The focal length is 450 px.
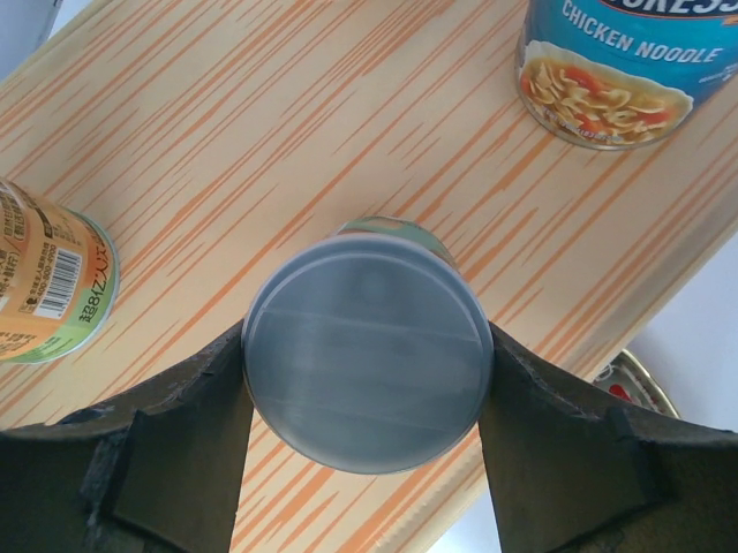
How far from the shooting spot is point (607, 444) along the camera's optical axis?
65mm

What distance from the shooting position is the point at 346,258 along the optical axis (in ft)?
0.366

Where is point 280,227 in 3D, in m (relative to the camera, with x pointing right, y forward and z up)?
(-0.043, 0.208, 0.023)

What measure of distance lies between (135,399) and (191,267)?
13.4 centimetres

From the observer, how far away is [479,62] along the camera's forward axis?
8.45 inches

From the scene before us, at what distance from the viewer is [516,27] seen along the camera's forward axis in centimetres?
21.6

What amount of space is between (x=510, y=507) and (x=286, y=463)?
0.106 m

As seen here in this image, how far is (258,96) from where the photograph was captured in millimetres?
222

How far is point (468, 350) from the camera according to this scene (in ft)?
0.374

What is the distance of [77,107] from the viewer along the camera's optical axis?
22.7 centimetres

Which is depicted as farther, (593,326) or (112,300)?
(112,300)

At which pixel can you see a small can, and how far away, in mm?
(367, 351), 116 mm

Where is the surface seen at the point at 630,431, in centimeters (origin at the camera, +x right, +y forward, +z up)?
(3.6, 6.3, -2.2)

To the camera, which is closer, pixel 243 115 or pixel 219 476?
pixel 219 476

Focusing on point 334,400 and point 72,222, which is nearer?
point 334,400

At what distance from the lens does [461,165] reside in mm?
206

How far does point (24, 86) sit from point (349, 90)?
169 mm

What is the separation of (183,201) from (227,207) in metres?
0.022
